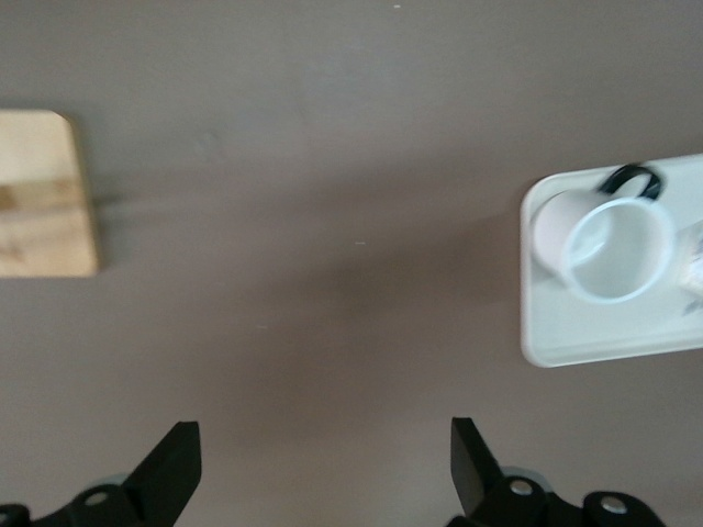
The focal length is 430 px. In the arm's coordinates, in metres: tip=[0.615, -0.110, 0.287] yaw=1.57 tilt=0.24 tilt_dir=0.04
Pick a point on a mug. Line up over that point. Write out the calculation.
Mug: pixel (606, 244)
Spot straight below the gripper: (341, 235)
Gap right in the picture ≈ 0.285 m
Gap up in the picture ≈ -0.016 m
Picture right, in the arm's axes = (cos(yaw), sin(yaw)) = (cos(1.57), sin(1.57)) = (0.001, 1.000)
Picture up, in the arm's axes = (-sin(yaw), cos(yaw)) = (-1.000, 0.001)
Move = gap right × picture right + gap up × picture up = 0.285 × (0.001, 1.000) + (-0.016) × (-1.000, 0.001) = (0.016, 0.285) m
New position = tip + move = (0.615, -0.110) + (0.016, 0.285) = (0.631, 0.175) m
Length of the move = √(0.016² + 0.285²) = 0.285 m
Lined up to begin with (within 0.02 m)? 0.285 ≥ 0.02, so no
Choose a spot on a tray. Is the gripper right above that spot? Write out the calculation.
Tray: pixel (567, 329)
Spot straight below the gripper: (341, 235)
Gap right in the picture ≈ 0.254 m
Gap up in the picture ≈ -0.116 m
Picture right, in the arm's axes = (cos(yaw), sin(yaw)) = (cos(1.57), sin(1.57)) = (0.001, 1.000)
Picture up, in the arm's axes = (-sin(yaw), cos(yaw)) = (-1.000, 0.001)
Move = gap right × picture right + gap up × picture up = 0.254 × (0.001, 1.000) + (-0.116) × (-1.000, 0.001) = (0.116, 0.254) m
New position = tip + move = (0.615, -0.110) + (0.116, 0.254) = (0.731, 0.144) m
Length of the move = √(0.116² + 0.254²) = 0.279 m
Lined up (within 0.02 m)? 0.279 ≥ 0.02, so no
